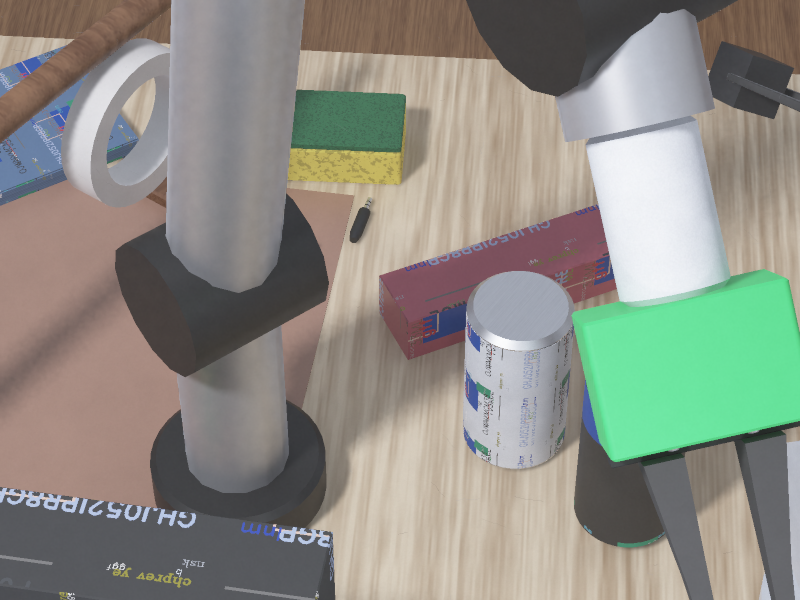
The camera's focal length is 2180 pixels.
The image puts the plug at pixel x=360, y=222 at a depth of 5 feet.
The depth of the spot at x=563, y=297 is 4 feet.
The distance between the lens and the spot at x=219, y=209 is 4 feet.
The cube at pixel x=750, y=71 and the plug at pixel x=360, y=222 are 1 foot apart.
